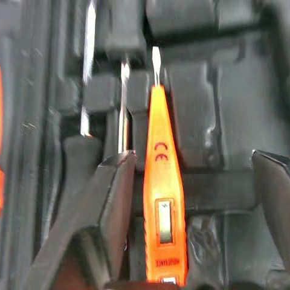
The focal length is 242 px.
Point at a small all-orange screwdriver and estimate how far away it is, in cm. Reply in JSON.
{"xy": [161, 211], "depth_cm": 9.9}
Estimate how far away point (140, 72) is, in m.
0.123
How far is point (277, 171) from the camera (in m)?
0.084
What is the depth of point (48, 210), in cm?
11.3
